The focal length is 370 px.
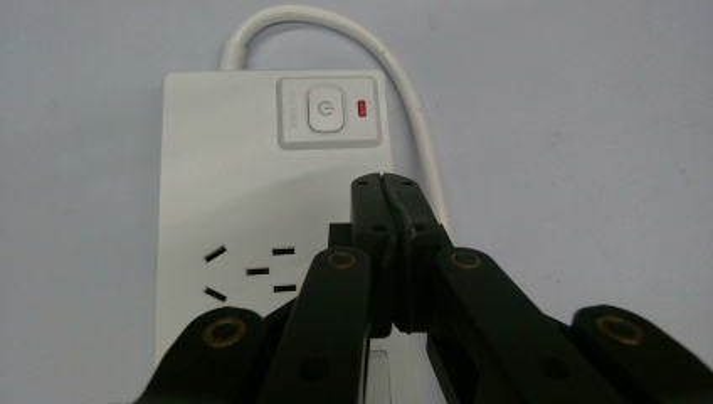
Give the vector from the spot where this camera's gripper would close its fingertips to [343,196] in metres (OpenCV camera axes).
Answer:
(-0.015, -0.009, 0.022)

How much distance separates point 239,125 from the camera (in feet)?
0.444

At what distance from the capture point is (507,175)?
168 millimetres

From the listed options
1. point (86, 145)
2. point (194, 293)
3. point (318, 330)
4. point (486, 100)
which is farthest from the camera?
point (486, 100)

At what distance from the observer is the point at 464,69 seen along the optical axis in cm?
17.7

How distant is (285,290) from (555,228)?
0.406ft

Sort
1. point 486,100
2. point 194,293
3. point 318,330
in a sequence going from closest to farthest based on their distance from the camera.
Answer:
point 318,330 < point 194,293 < point 486,100

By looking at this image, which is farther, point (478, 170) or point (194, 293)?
point (478, 170)

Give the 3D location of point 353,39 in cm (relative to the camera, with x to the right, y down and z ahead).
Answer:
(0.0, -7.7, 17.2)

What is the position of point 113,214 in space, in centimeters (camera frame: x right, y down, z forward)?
(-9.9, 0.5, 14.8)

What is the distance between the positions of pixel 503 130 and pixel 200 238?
0.460ft

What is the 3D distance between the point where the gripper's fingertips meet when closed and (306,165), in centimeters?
4.1

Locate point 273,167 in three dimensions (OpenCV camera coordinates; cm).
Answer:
(-3.0, -1.2, 13.4)

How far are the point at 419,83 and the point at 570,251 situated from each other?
0.104 m

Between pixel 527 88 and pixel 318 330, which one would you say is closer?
pixel 318 330

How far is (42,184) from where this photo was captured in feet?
0.485

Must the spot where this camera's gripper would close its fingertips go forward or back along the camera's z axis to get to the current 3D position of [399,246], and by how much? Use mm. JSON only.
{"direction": "back", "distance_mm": 27}

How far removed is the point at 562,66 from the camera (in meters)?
0.182

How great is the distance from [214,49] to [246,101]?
4.9cm

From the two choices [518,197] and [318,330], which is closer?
[318,330]

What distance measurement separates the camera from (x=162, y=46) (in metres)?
0.164

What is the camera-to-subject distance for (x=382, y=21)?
17.8 centimetres

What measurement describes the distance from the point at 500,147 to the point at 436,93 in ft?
0.129

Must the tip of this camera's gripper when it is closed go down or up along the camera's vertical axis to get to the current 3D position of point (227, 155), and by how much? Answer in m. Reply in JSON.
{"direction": "up", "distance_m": 0.023}

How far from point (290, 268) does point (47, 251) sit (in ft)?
0.330

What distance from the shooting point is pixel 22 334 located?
0.449 feet

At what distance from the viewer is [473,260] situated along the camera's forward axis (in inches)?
3.04
